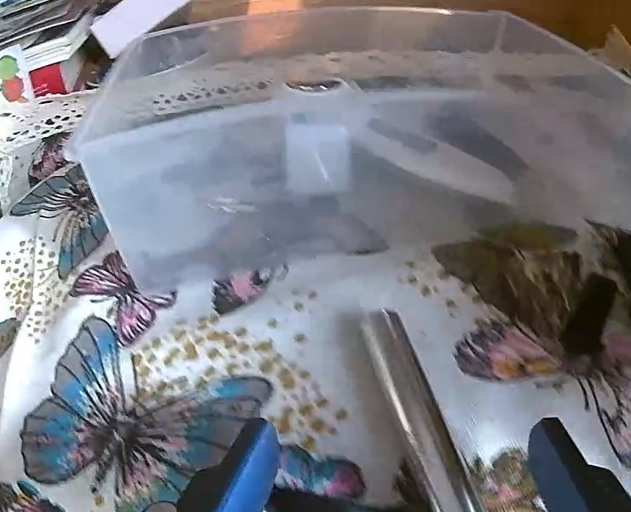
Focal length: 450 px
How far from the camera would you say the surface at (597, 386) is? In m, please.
0.132
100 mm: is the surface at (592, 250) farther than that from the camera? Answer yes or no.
yes
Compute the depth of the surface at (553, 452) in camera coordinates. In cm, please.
7.9
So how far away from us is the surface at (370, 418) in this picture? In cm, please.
13.3
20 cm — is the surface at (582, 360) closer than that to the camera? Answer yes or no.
yes
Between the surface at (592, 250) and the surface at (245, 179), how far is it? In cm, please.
16.2
